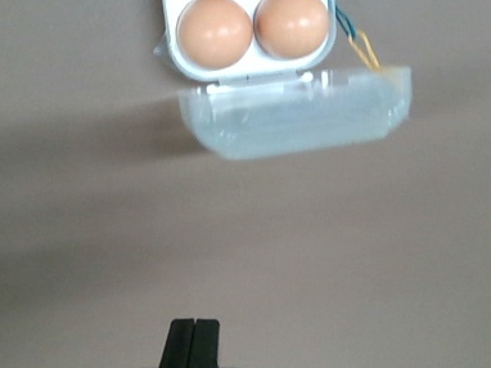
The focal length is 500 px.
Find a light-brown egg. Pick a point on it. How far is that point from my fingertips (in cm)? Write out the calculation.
Where the fingertips would meet: pixel (195, 348), depth: about 16.4 cm
Light-brown egg: pixel (292, 25), depth: about 27.2 cm
Forward = object depth - fingertip depth = 27.2 - 16.4 = 10.8 cm
Right of the fingertips: about 4.6 cm
Down from the fingertips: about -13.6 cm
Distance = sqrt(forward^2 + right^2 + down^2) = sqrt(10.8^2 + 4.6^2 + (-13.6)^2) = 18.0 cm
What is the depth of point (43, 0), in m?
0.294
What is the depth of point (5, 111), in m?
0.306
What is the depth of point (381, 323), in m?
0.403
